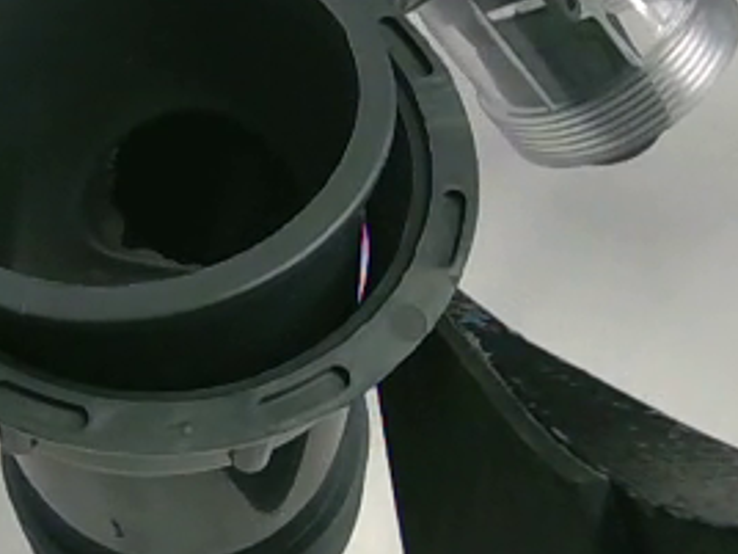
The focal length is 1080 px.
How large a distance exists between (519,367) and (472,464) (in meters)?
0.01

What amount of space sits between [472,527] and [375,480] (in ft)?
0.87

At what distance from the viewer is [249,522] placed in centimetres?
14.0

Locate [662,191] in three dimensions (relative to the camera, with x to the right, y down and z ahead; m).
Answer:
(0.120, -0.037, 0.483)

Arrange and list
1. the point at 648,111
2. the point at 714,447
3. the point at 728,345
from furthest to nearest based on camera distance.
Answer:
the point at 728,345 > the point at 648,111 > the point at 714,447

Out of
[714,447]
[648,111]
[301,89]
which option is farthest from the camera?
[648,111]

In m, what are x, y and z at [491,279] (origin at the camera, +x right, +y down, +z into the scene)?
(0.044, 0.000, 0.430)

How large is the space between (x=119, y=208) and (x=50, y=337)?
57 millimetres

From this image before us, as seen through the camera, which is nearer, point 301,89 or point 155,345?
point 155,345

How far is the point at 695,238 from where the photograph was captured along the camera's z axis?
1.562ft

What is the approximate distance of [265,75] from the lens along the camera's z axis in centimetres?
13.3

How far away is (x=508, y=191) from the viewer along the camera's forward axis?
456mm

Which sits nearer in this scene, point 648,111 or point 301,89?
point 301,89

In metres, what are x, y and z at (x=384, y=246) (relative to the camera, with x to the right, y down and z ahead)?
(0.001, -0.003, 0.118)

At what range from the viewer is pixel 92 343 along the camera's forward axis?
0.10 m

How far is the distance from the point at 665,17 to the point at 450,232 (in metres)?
0.14

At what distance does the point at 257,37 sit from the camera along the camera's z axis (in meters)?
0.13

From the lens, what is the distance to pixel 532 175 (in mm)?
465

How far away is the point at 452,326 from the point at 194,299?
0.04 m

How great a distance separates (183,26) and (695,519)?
0.09m

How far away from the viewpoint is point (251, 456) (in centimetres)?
10.6

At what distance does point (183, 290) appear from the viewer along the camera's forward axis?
0.318 ft

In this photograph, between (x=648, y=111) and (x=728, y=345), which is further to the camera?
(x=728, y=345)
